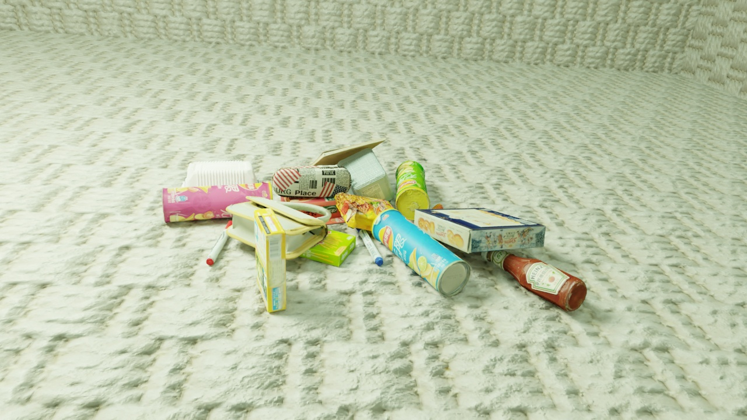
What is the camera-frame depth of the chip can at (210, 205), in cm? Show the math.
Opposite edges: (162, 204), (273, 197)
Physical span across the line of sight ≈ 22.2 cm
Apparent span = √((273 - 162)² + (204 - 197)²) = 111 px
Focal length ≈ 540 px
Distance = focal length × physical span / apparent span = 540 × 22.2 / 111 = 108.0 cm
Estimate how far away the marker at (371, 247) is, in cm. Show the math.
Opposite edges: (360, 229), (381, 265)
Physical span across the line of sight ≈ 8.1 cm
Apparent span = √((381 - 360)² + (265 - 229)²) = 42 px
Distance = focal length × physical span / apparent span = 540 × 8.1 / 42 = 104.1 cm
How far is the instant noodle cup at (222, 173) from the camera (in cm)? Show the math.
Opposite edges: (186, 174), (253, 172)
Physical span across the line of sight ≈ 14.8 cm
Apparent span = √((253 - 186)² + (174 - 172)²) = 67 px
Distance = focal length × physical span / apparent span = 540 × 14.8 / 67 = 119.3 cm
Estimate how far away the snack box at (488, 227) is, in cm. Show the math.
Opposite edges: (418, 227), (545, 227)
Physical span across the line of sight ≈ 24.4 cm
Apparent span = 545 - 418 = 127 px
Distance = focal length × physical span / apparent span = 540 × 24.4 / 127 = 103.7 cm
